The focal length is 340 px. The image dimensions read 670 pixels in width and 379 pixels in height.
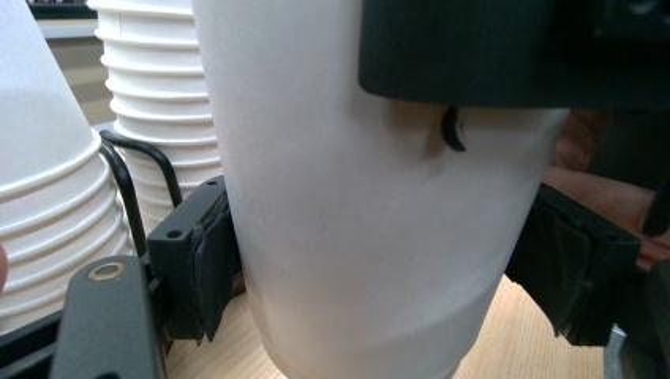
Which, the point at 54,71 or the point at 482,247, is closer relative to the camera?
the point at 482,247

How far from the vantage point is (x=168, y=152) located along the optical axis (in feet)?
0.673

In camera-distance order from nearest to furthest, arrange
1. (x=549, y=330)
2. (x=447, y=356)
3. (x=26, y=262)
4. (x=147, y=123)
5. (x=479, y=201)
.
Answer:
(x=479, y=201), (x=447, y=356), (x=26, y=262), (x=147, y=123), (x=549, y=330)

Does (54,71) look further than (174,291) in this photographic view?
Yes

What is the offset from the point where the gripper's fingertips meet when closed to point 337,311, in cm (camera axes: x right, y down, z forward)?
(-0.9, 1.7, -4.4)

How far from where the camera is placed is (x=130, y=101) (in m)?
0.196

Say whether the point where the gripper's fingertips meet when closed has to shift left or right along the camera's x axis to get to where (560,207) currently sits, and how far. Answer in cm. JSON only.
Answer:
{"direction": "right", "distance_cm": 4.3}

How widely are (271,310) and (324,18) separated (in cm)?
6.2

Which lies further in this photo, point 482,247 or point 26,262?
point 26,262

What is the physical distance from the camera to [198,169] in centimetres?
21.6

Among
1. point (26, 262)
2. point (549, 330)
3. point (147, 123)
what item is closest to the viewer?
point (26, 262)

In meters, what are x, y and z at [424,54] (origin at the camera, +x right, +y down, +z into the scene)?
(0.010, -0.015, 0.038)

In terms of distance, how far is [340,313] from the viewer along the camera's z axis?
0.227 feet

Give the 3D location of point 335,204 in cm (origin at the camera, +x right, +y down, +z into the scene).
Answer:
(0.0, 0.2, 5.6)

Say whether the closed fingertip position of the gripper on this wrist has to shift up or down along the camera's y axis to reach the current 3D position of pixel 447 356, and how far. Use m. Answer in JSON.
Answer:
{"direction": "down", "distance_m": 0.032}

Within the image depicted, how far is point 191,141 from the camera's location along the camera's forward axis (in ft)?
0.673

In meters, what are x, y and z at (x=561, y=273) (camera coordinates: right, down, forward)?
(0.052, 0.019, 0.078)

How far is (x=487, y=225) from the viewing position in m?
0.062

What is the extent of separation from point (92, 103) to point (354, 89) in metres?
1.765

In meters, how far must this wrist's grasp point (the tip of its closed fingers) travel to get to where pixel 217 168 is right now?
0.141

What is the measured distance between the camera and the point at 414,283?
0.065 m

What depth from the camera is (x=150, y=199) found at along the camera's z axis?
22.1 centimetres

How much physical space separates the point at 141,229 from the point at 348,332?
0.547 feet

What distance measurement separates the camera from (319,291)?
6.7 centimetres

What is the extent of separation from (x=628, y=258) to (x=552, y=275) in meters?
0.015

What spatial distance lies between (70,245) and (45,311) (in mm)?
33
